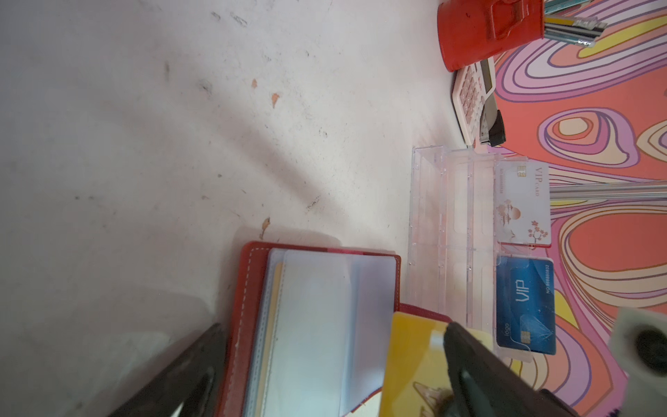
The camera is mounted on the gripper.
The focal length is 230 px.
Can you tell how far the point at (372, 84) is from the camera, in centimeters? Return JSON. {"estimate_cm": 20.0}
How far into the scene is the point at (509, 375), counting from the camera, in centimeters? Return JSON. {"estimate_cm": 6.6}
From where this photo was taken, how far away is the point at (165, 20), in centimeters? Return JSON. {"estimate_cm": 8.9}
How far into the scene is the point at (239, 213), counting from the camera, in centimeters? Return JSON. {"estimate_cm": 10.9}
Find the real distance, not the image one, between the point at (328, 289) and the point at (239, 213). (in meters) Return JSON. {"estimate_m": 0.072}
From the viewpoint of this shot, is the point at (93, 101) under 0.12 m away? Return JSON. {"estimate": true}
